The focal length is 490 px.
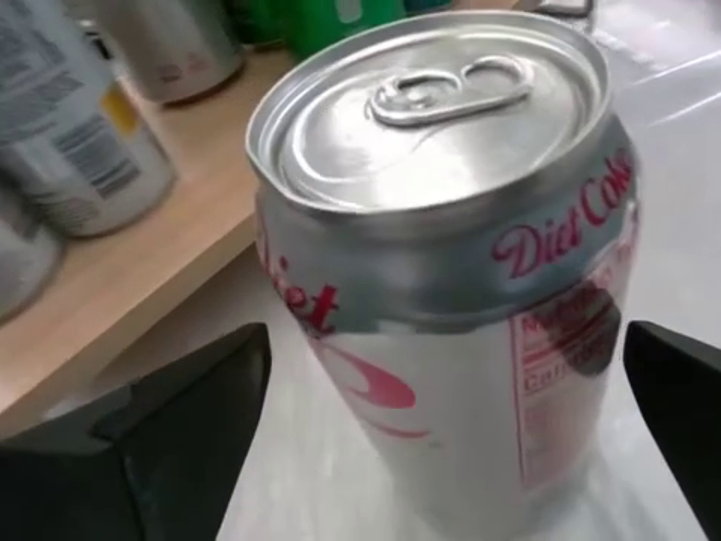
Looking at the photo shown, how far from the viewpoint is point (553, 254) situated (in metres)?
0.068

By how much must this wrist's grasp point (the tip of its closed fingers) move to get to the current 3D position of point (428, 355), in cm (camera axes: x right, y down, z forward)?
(-1.0, -0.6, -3.4)

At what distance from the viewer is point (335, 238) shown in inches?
2.79

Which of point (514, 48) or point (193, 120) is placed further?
point (193, 120)

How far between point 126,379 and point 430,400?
184 millimetres

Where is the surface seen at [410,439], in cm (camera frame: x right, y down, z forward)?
(1.0, 3.4, 9.7)

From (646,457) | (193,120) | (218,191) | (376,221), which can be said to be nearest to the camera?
(376,221)

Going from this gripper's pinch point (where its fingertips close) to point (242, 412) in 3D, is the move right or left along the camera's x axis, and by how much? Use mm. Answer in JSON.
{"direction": "left", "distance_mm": 42}

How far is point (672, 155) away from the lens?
0.225m

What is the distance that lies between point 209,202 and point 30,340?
3.20 inches

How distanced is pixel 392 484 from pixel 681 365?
0.104 metres

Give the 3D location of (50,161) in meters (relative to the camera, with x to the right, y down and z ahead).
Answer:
(-0.112, -0.040, 0.186)

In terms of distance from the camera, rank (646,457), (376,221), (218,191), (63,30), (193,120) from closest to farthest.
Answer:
(376,221)
(646,457)
(63,30)
(218,191)
(193,120)

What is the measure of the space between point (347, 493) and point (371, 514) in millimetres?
11

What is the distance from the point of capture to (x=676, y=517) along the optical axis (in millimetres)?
130

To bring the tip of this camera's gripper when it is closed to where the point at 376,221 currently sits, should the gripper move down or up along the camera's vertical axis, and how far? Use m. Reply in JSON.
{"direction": "up", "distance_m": 0.025}

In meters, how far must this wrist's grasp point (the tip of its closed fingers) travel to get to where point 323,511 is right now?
0.087

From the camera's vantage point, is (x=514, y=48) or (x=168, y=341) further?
(x=168, y=341)

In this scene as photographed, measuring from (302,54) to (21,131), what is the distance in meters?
0.129

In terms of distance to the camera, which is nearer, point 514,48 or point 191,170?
point 514,48

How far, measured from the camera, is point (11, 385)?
0.171m

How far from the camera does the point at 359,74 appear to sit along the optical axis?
0.309 feet

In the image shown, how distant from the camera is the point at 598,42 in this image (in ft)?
1.011

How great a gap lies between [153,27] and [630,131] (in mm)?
249

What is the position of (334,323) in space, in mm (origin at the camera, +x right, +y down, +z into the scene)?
(-4, 8, 75)

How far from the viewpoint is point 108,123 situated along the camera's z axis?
0.192 meters

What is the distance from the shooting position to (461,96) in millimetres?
81
